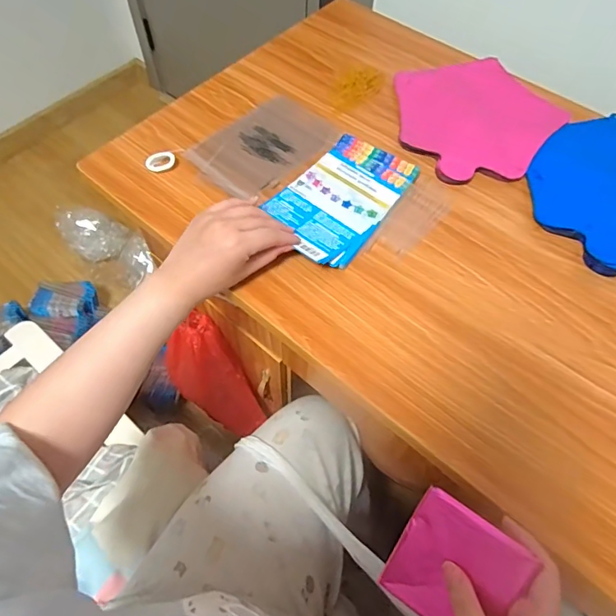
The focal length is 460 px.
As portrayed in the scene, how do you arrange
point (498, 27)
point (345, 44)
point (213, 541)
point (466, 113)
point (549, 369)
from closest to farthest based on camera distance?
point (549, 369) < point (213, 541) < point (466, 113) < point (345, 44) < point (498, 27)

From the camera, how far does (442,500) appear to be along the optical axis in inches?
15.27

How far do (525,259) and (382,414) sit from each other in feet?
0.855

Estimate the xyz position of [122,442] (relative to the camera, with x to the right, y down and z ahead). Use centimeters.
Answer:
(-30.7, 22.1, 76.6)

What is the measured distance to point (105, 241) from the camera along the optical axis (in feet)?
4.552

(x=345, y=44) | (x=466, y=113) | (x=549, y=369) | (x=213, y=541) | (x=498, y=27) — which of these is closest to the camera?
(x=549, y=369)

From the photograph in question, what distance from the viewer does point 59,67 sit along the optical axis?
1.793 m

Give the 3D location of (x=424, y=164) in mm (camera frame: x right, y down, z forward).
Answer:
(153, -189, 608)

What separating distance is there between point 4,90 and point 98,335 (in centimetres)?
173.9

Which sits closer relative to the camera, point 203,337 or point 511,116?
point 511,116

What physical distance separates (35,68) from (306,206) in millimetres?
1754

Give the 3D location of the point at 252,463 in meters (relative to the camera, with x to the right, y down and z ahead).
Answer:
(-0.077, 0.213, 0.642)

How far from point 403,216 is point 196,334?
1.259 ft

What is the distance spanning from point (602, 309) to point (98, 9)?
205.6cm

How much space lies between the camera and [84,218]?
1380 millimetres

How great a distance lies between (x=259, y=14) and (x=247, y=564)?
3.935 feet

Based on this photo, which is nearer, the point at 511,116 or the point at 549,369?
the point at 549,369

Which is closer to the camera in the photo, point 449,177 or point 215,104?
point 449,177

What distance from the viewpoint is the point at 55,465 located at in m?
0.419

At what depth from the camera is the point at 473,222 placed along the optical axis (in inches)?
22.27

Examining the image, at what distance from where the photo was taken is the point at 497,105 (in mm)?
650

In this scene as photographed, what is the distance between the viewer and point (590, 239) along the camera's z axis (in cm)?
54.2

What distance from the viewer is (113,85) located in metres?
1.957
